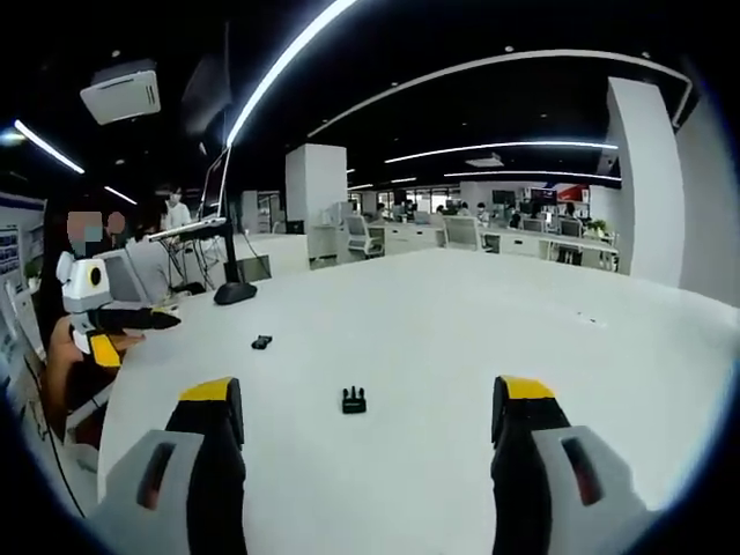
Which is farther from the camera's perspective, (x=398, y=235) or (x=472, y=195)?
(x=472, y=195)

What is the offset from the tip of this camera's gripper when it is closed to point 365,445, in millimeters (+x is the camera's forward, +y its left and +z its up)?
(22, 14, -70)

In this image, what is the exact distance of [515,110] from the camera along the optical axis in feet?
9.011

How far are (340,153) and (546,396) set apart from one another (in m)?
5.757

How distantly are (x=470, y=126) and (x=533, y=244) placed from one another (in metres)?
3.125

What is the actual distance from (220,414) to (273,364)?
0.202m

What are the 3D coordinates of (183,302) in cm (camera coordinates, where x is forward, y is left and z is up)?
(46.7, 45.5, -6.2)

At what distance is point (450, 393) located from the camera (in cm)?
20.2

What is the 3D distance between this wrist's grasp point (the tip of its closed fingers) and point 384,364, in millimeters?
138

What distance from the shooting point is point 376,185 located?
557.3cm

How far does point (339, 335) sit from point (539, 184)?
5929 millimetres

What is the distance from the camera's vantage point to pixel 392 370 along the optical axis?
0.246 meters

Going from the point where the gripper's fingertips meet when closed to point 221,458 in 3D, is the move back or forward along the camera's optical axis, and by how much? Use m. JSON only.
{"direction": "back", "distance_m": 0.079}

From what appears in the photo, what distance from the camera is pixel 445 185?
5122 mm

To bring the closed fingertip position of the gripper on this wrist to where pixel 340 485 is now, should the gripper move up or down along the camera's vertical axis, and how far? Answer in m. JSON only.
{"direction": "down", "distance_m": 0.080}

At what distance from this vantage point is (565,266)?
0.697 meters

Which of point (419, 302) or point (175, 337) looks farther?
point (419, 302)

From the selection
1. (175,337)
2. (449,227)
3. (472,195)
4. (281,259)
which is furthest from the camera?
(472,195)

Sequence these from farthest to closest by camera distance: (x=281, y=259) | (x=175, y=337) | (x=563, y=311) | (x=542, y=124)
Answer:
(x=542, y=124)
(x=281, y=259)
(x=563, y=311)
(x=175, y=337)

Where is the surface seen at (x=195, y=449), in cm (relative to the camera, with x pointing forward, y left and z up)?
(4.8, 5.5, -5.5)

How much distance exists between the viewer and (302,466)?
0.419ft

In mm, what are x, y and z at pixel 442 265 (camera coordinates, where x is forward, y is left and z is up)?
(764, -236, 38)

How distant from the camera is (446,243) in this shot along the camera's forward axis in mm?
2554

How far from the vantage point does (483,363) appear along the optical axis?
24.0 cm

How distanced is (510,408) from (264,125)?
4.988m

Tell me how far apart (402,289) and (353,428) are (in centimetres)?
38.1

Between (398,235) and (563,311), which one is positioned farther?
(398,235)
